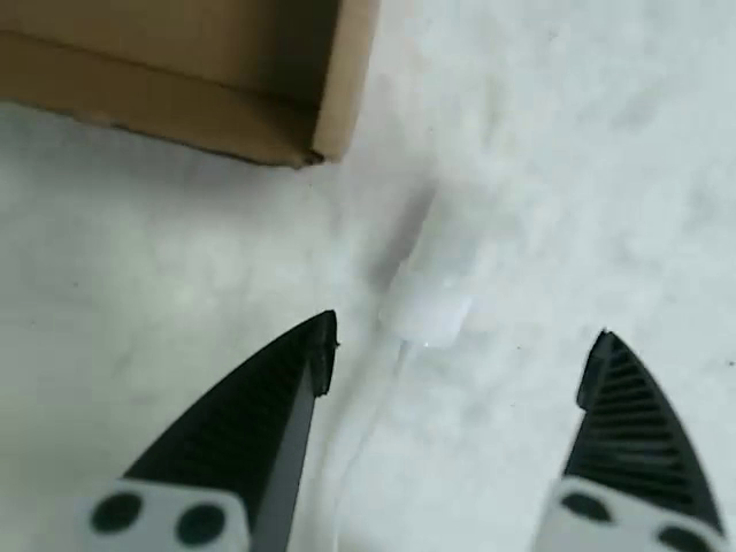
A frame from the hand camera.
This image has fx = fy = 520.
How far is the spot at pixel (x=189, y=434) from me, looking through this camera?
9.1 cm.

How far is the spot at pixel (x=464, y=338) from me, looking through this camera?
17.3 cm.

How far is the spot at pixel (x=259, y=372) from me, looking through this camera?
11.0 cm.

